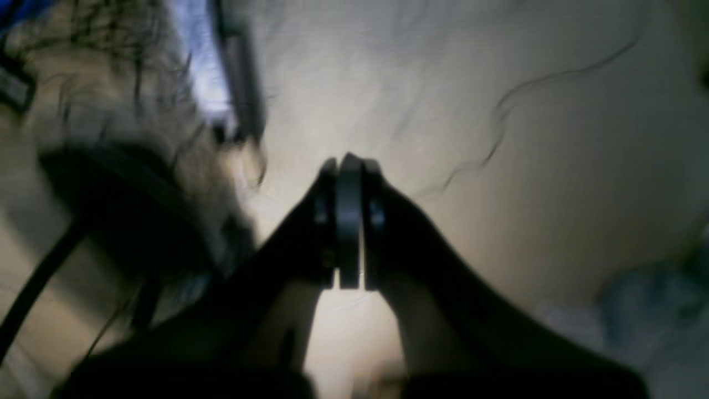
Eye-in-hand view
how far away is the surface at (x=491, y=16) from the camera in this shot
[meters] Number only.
0.176
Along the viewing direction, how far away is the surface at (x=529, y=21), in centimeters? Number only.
17.7
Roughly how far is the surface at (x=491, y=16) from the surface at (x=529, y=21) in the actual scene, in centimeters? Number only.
2.3
